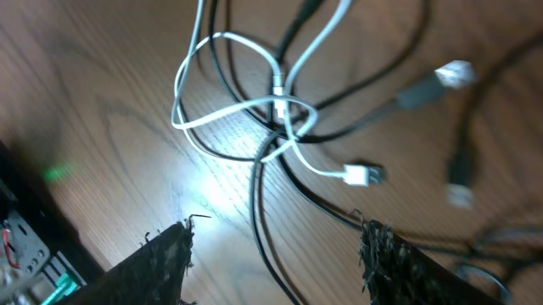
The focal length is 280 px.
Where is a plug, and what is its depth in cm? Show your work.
Position in the image: (361, 176)
Opposite edges: (344, 174), (383, 177)
Apparent size = sqrt((383 - 344)**2 + (177 - 174)**2) = 39 px
Physical size ~ 2.9 cm
Distance from the camera = focal length * physical size / apparent size = 280 * 2.9 / 39 = 20.8 cm
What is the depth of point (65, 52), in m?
0.275
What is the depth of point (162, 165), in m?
0.268
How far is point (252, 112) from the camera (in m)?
0.227
